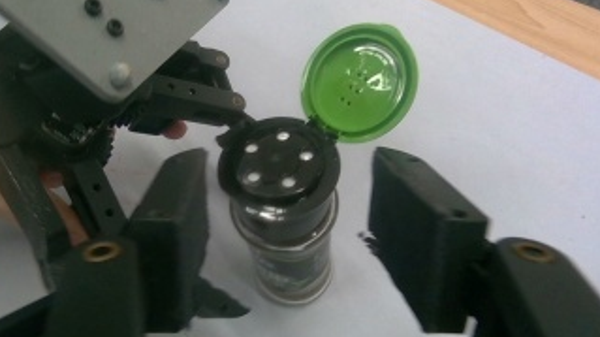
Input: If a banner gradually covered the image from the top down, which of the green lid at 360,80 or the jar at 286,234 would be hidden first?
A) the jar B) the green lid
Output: B)
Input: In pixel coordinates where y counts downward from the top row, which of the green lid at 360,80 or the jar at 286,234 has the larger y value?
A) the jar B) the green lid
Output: A)
